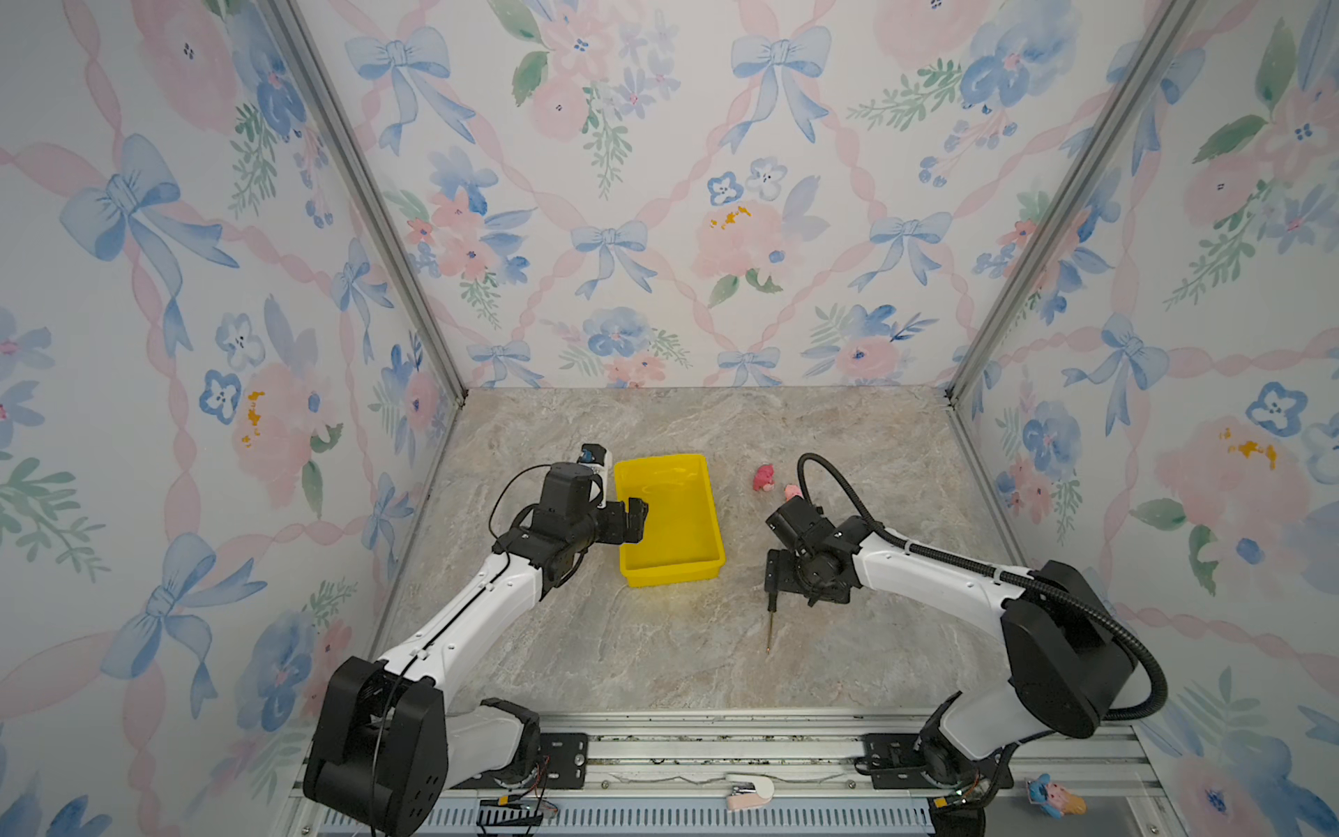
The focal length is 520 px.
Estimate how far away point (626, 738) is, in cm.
78.9
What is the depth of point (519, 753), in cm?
65.9
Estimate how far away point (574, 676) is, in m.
0.833
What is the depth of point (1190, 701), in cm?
69.0
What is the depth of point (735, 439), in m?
1.143
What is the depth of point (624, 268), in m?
1.021
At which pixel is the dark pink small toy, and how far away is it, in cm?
(764, 479), 103.0 cm
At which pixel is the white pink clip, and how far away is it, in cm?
(749, 791), 71.7 cm
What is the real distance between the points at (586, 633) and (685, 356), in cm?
63.2
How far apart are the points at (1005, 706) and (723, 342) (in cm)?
83.3
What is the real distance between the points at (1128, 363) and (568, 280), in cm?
95.8
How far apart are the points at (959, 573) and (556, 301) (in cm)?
87.6
